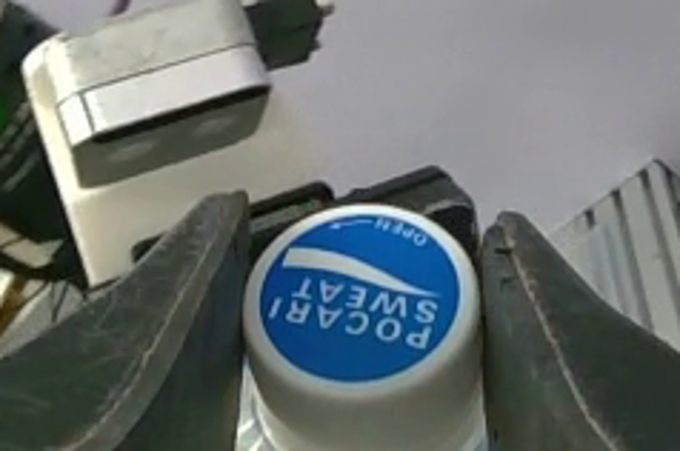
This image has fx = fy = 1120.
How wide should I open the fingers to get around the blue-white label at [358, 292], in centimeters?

2.3 cm

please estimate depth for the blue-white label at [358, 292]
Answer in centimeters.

13.1 cm

